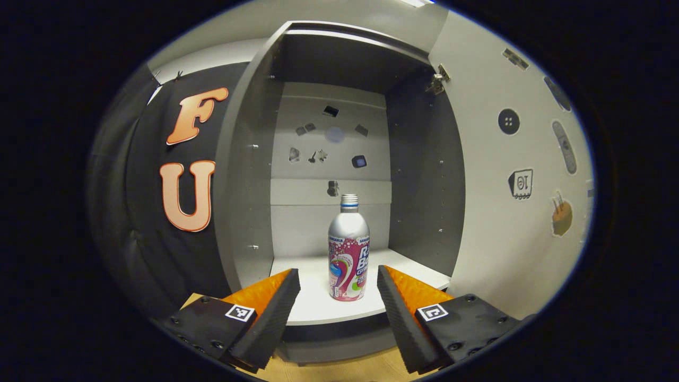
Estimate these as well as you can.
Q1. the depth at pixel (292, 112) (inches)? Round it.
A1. roughly 17 inches

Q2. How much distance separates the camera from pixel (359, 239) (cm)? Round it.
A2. roughly 23 centimetres

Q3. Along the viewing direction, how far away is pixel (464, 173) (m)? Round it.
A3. roughly 0.25 metres

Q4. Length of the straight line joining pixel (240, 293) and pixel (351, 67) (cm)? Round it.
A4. roughly 59 centimetres

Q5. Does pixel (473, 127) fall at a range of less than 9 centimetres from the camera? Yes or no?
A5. no

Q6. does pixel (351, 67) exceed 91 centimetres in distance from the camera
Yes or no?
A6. no

